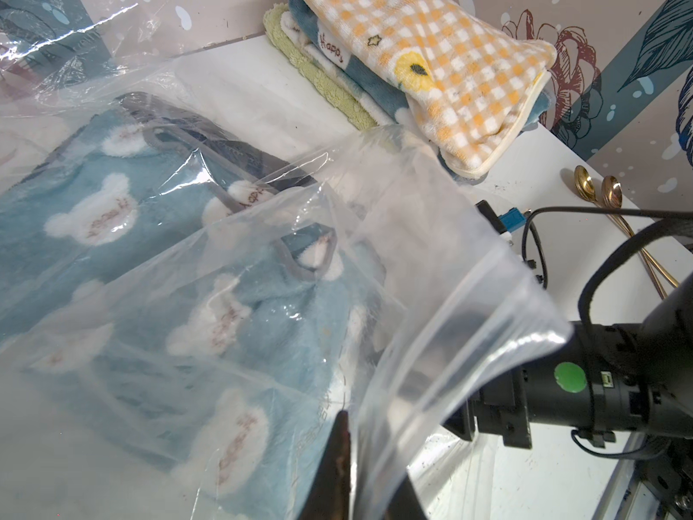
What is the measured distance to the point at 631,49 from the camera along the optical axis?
420 mm

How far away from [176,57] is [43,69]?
0.146 metres

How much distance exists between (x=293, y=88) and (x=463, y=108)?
0.244 metres

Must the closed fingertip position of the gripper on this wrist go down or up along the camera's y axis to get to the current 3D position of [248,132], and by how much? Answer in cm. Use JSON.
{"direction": "up", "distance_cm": 20.0}

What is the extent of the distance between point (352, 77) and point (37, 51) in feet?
1.229

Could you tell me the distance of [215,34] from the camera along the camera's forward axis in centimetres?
45.5

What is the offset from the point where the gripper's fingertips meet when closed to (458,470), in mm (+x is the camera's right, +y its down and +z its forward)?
(95, 125, 161)

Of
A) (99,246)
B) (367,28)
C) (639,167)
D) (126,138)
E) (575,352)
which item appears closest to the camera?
(575,352)

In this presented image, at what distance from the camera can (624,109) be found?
0.461 meters

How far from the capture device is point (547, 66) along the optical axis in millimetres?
359

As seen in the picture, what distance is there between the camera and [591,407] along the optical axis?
0.500 feet

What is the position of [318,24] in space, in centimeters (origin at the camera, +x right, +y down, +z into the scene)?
(-3.6, -28.3, 37.0)

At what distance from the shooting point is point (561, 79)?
0.506 meters

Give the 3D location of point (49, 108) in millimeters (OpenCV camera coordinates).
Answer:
(-339, -162, 342)

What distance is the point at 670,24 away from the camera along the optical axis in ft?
1.249

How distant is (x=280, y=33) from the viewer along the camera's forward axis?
0.435 metres

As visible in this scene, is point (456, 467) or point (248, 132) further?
point (248, 132)

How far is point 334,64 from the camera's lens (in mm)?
391

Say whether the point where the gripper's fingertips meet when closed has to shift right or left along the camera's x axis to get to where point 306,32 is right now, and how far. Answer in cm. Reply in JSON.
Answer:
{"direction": "left", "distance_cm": 5.7}

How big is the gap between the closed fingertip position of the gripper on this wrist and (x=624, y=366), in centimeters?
15.7

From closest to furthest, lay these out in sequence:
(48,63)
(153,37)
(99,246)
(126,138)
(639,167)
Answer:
(99,246) → (126,138) → (48,63) → (153,37) → (639,167)

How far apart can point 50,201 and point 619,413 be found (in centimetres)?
38.2

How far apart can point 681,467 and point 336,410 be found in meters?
0.341

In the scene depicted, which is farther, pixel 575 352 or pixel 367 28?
pixel 367 28

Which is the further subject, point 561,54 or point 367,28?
point 561,54

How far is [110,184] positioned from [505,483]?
40.8 cm

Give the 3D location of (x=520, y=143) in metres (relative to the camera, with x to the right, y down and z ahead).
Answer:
(0.288, -0.180, 0.467)
